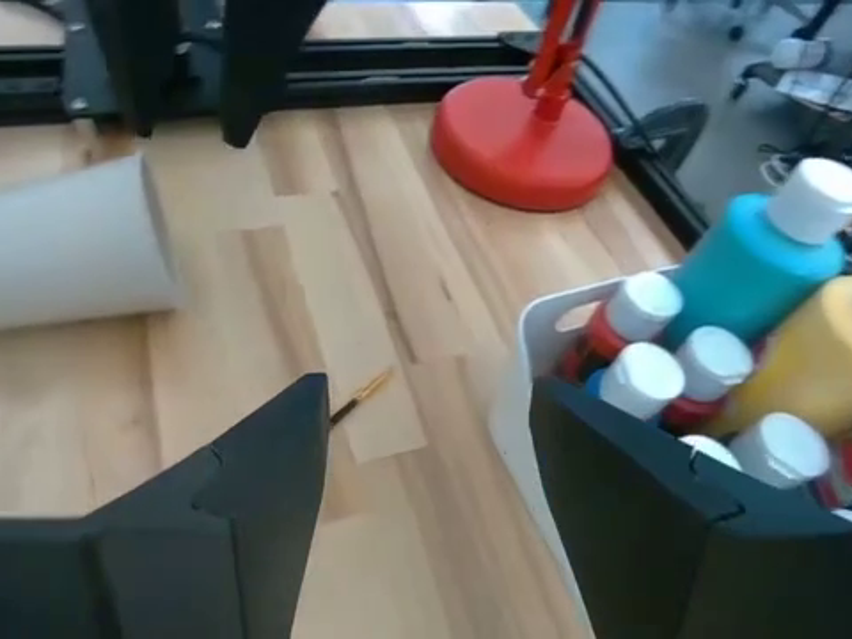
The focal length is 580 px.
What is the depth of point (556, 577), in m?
0.276
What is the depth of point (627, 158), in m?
0.478
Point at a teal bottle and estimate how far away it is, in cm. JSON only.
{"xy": [767, 254], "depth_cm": 22.8}
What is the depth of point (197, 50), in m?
0.446
